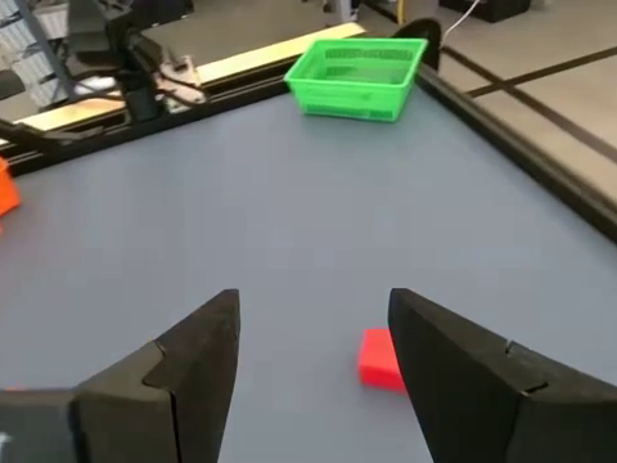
Based on this photo, what's the distance between the pink-red block located at (378, 358) and the spot at pixel (287, 403)? In cm, please. Reply in plain English.
About 7.4 cm, straight-line.
Report the point-to-point distance between the spot at pixel (210, 392) and the spot at pixel (314, 290). In cm, please. Reply in plain English.
~28.4 cm
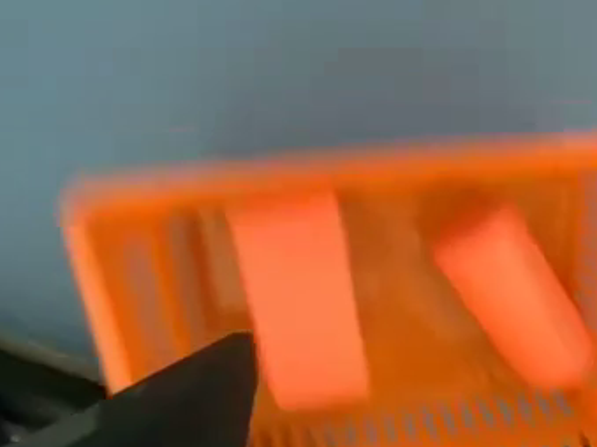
Based on this photo, what's the distance between the spot at pixel (404, 129) and the spot at pixel (6, 259)? In cm, please. Reply in plain English.
About 12.3 cm, straight-line.
Report the point-to-point distance between the spot at pixel (402, 23) and the spot at pixel (229, 166). In cm, please. Reply in plain English.
~6.4 cm
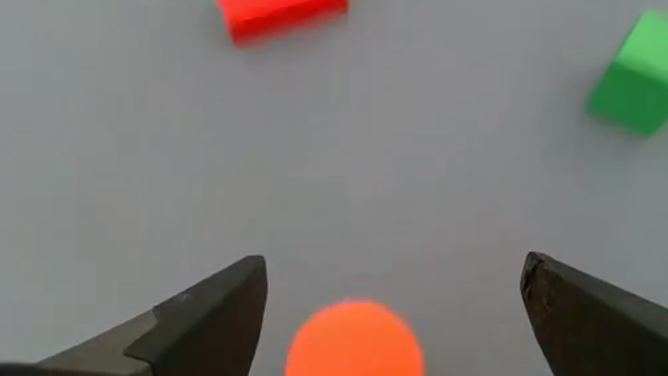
Based on this photo, what's the distance between the spot at pixel (294, 216) and the green cube located at (651, 72)? In cm, please. Reply in plain English.
About 14.3 cm, straight-line.
Report the point-to-point distance between the spot at pixel (249, 28) and the spot at pixel (172, 154). In cm, please. Reply in plain English.
~7.0 cm
